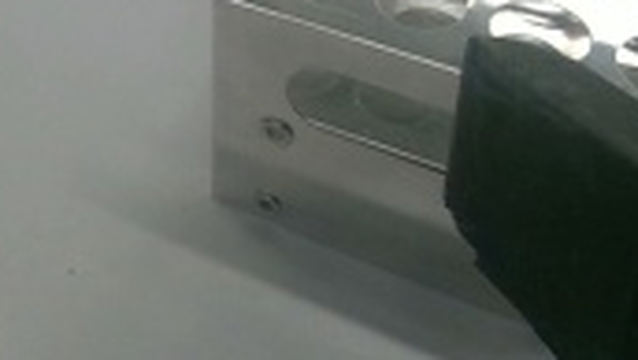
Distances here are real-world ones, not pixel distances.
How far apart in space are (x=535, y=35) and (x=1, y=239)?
0.14 metres

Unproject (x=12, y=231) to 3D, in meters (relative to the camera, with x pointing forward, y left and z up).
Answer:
(0.212, 0.083, -0.015)

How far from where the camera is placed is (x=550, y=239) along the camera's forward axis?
0.299 feet

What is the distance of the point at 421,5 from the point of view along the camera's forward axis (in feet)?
0.57

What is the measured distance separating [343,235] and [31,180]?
3.48 inches

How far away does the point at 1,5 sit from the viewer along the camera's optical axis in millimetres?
265

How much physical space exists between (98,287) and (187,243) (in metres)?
0.03

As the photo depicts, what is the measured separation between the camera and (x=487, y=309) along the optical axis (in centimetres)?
21.5

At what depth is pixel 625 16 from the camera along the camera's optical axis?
0.573ft

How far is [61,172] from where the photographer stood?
8.87 inches

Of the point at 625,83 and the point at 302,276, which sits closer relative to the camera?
the point at 625,83

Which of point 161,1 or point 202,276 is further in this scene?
point 161,1

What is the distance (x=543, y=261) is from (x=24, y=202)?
0.535ft

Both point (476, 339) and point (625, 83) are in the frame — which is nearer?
point (625, 83)

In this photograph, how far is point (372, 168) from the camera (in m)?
0.19

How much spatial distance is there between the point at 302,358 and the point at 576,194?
0.12 m

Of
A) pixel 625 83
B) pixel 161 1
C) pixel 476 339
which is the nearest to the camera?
pixel 625 83

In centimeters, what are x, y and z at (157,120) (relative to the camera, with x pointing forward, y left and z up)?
(24.1, 4.9, 1.8)

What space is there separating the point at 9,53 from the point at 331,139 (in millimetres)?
125

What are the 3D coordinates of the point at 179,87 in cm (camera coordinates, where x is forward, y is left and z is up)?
(25.0, 4.4, 2.9)

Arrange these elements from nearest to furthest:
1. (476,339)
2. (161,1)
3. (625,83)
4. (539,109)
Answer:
(539,109) → (625,83) → (476,339) → (161,1)

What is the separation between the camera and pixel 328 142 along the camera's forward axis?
0.630 ft

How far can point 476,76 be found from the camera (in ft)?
0.33
